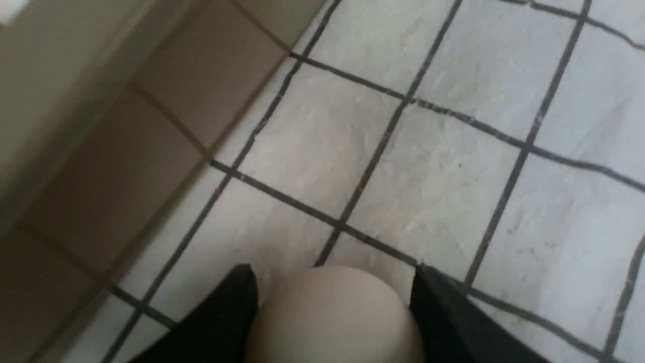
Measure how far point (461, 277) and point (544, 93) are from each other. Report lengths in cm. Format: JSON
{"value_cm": 6}
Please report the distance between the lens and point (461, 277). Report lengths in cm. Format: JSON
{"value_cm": 12}
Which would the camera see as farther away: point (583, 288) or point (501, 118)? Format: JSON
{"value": "point (501, 118)"}
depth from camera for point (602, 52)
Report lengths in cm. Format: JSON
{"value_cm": 15}
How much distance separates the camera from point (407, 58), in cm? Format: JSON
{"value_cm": 15}
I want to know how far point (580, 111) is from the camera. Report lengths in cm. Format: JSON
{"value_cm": 14}
